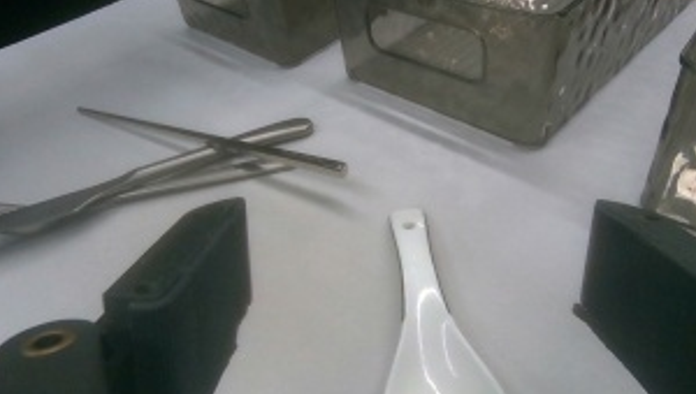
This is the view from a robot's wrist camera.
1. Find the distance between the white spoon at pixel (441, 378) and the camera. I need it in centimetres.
Approx. 18.5 cm
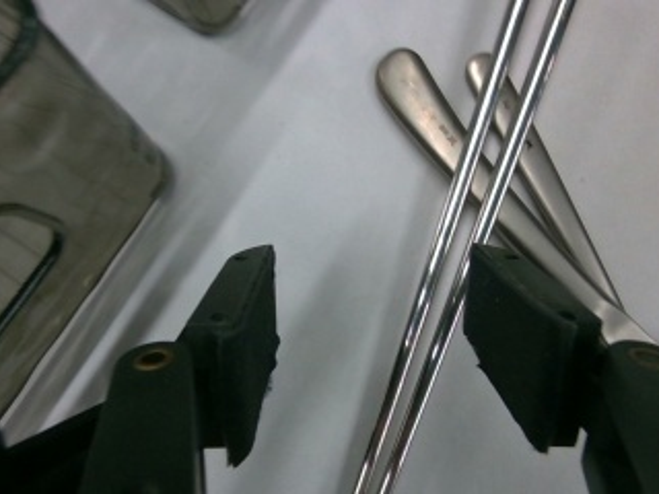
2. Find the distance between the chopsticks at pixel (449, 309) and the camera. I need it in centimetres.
Approx. 14.5 cm
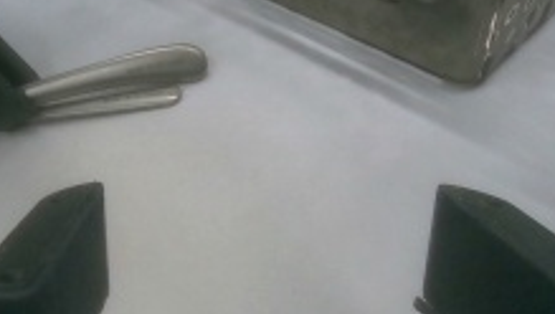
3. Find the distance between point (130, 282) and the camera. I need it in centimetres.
Approx. 20.3 cm
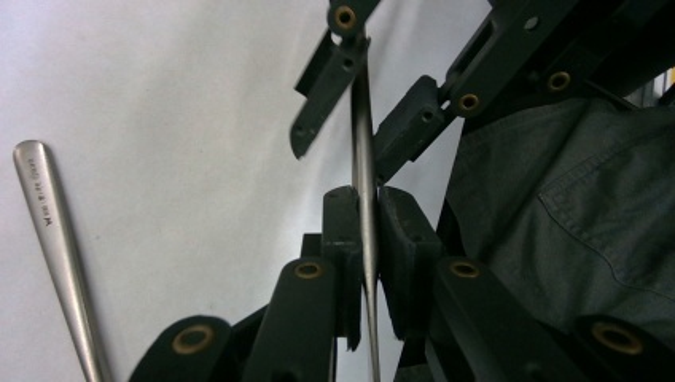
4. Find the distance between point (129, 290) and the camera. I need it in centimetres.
Approx. 14.6 cm
